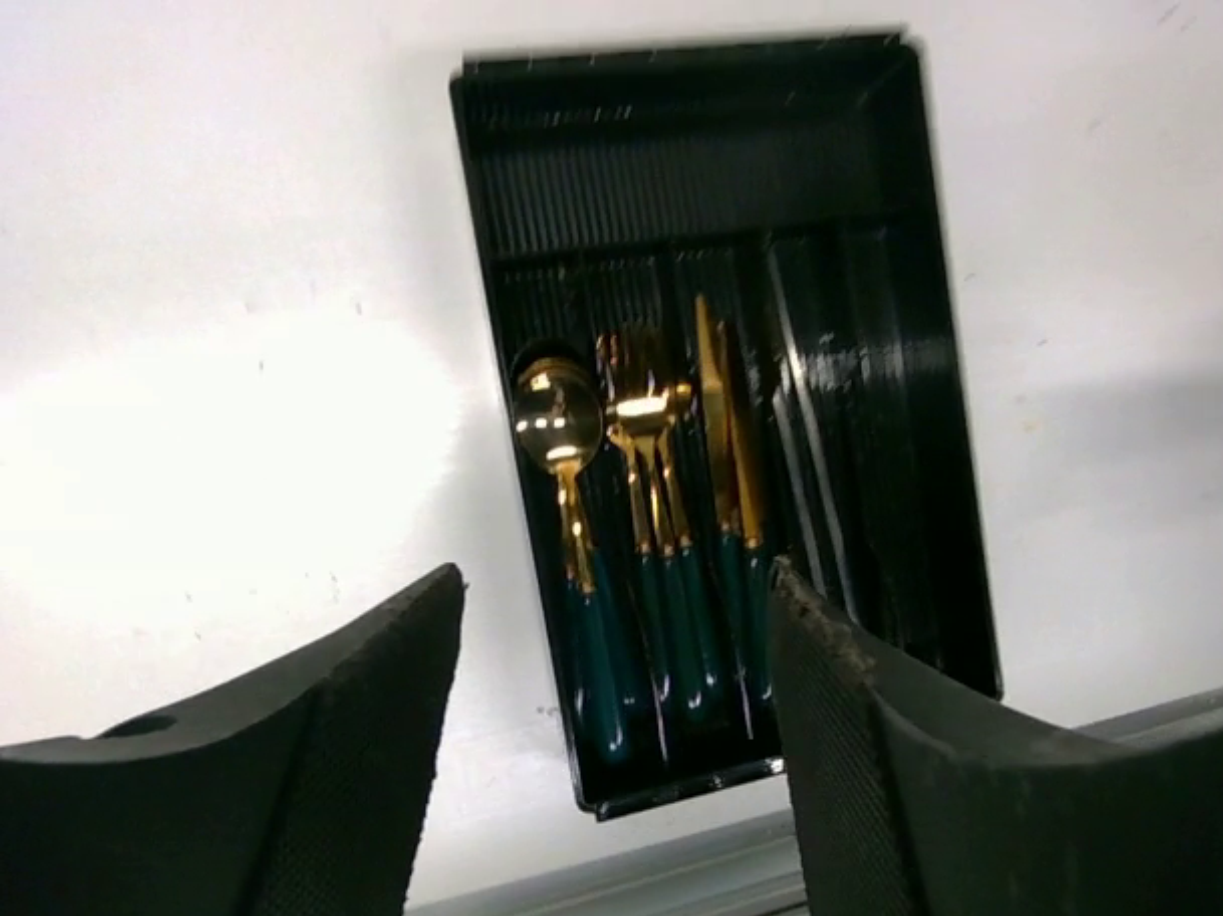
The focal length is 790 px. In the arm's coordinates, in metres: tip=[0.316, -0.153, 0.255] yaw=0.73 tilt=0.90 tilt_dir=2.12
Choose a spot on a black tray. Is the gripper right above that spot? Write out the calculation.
Black tray: at (756, 179)
Where the gripper would land: (521, 524)
Gap right in the picture ≈ 0.114 m
Gap up in the picture ≈ 0.173 m
Picture right, in the arm's axes = (cos(yaw), sin(yaw)) = (cos(0.73), sin(0.73)) = (0.745, 0.667)
Picture up, in the arm's axes = (-sin(yaw), cos(yaw)) = (-0.667, 0.745)
Move = gap right * picture right + gap up * picture up = 0.114 * (0.745, 0.667) + 0.173 * (-0.667, 0.745) = (-0.030, 0.205) m
New position = tip + move = (0.316, -0.153) + (-0.030, 0.205) = (0.286, 0.052) m
Length of the move = sqrt((-0.030)^2 + 0.205^2) = 0.207 m
Lined up (within 0.02 m)? 0.207 >= 0.02, so no
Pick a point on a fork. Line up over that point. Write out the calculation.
Fork: at (649, 400)
Where the gripper would land: (521, 524)
Gap right in the picture ≈ 0.058 m
Gap up in the picture ≈ 0.058 m
Picture right, in the arm's axes = (cos(yaw), sin(yaw)) = (cos(0.73), sin(0.73)) = (0.745, 0.667)
Picture up, in the arm's axes = (-sin(yaw), cos(yaw)) = (-0.667, 0.745)
Move = gap right * picture right + gap up * picture up = 0.058 * (0.745, 0.667) + 0.058 * (-0.667, 0.745) = (0.005, 0.082) m
New position = tip + move = (0.316, -0.153) + (0.005, 0.082) = (0.321, -0.071) m
Length of the move = sqrt(0.005^2 + 0.082^2) = 0.082 m
Lined up already (within 0.02 m)? 0.082 >= 0.02, so no
